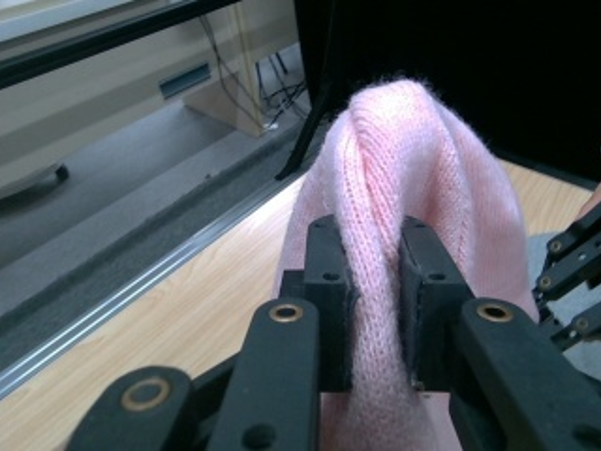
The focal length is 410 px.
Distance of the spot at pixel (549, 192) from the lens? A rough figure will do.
58 cm.
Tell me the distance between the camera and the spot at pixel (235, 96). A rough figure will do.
177 cm.
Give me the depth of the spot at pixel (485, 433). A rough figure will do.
6 cm.
